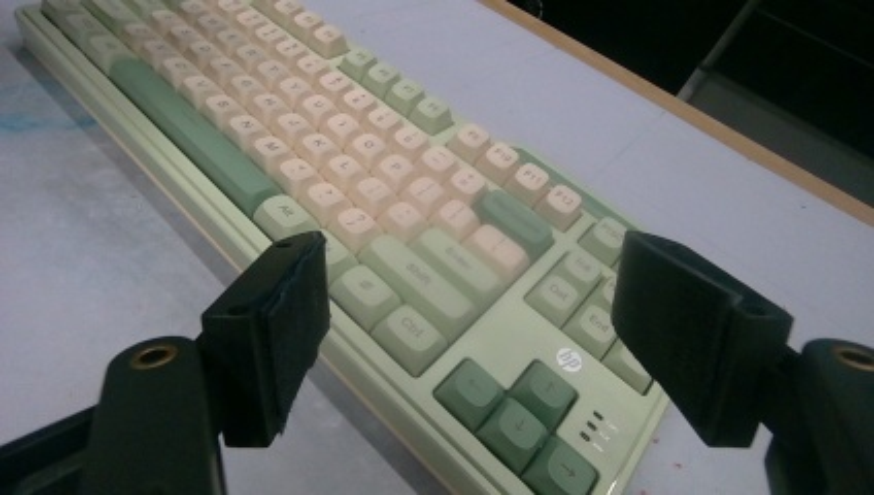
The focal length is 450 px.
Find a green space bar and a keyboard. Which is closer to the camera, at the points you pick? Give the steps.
Green space bar: at (223, 161), depth ≈ 19.0 cm
Keyboard: at (287, 135), depth ≈ 21.1 cm
Comparison: 19.0 < 21.1
Closer: green space bar
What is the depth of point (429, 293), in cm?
16.9
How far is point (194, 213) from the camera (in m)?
0.19
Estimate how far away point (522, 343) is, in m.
0.17
